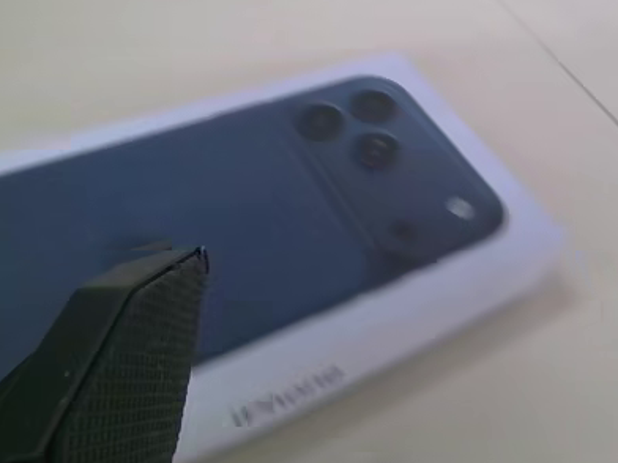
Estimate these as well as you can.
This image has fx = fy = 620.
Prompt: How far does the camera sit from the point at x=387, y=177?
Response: Around 7.9 inches.

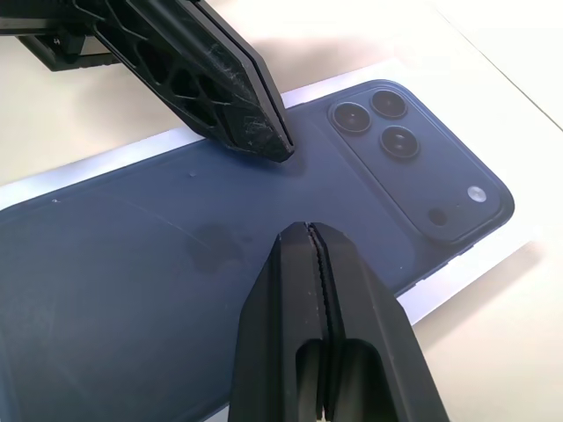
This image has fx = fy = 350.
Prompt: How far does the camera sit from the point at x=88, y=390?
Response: Around 3.1 inches.

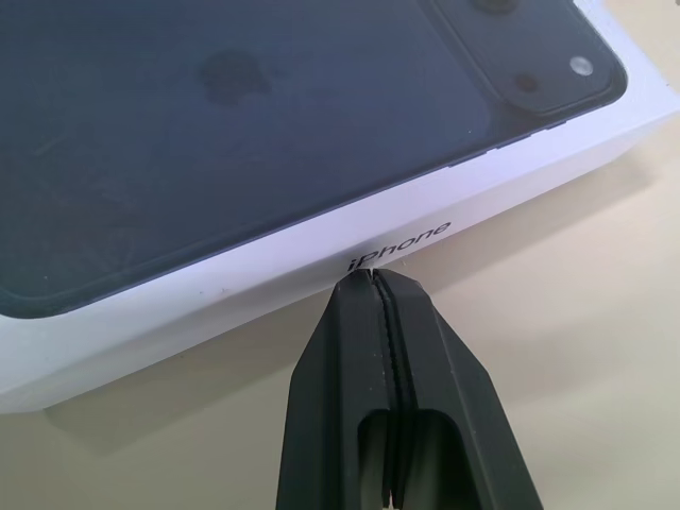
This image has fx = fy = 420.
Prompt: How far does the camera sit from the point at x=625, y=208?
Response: Around 5.3 inches.

